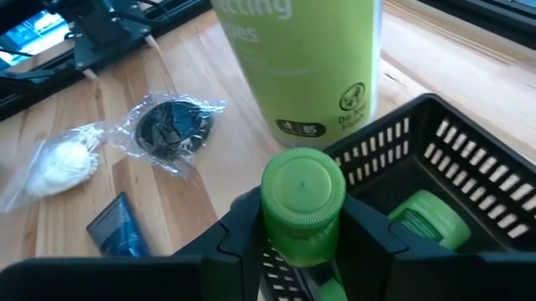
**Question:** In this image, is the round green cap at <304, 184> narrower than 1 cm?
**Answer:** Nope.

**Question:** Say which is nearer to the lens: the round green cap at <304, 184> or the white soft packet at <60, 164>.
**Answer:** round green cap

